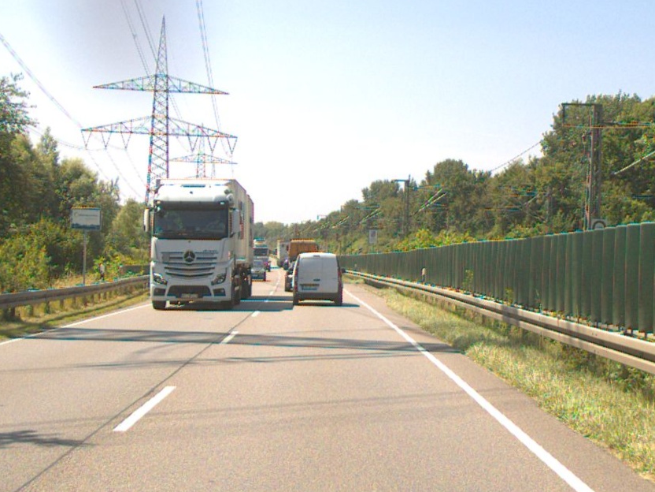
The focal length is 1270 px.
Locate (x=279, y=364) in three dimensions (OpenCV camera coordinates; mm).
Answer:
(-717, 1676, 18799)

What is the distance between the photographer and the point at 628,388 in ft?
47.5

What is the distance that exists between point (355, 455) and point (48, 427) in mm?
3069

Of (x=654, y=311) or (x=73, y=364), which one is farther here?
(x=73, y=364)

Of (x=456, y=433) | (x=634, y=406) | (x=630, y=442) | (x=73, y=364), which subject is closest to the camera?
(x=630, y=442)

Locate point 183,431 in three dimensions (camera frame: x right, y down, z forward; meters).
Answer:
(-1.29, 1.59, 11.46)

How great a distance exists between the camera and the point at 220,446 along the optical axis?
412 inches

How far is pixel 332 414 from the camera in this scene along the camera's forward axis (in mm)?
12854

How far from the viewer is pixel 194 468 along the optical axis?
9.42 meters

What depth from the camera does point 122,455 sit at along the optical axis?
9.98 m

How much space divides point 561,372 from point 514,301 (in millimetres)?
8336

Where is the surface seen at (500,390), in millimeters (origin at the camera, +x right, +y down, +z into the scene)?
(2104, 1675, 15438)

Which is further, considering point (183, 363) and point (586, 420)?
point (183, 363)

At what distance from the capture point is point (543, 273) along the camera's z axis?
21.7m

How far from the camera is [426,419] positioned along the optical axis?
12496mm

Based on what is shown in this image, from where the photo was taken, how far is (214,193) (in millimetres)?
40470

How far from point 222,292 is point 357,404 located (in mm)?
27058

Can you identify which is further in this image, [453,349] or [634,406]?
[453,349]

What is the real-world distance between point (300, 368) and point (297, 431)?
671 centimetres

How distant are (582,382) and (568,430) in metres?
3.64

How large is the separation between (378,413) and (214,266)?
89.7ft

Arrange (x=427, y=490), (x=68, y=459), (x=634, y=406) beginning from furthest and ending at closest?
(x=634, y=406) → (x=68, y=459) → (x=427, y=490)

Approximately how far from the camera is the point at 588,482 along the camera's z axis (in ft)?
29.5
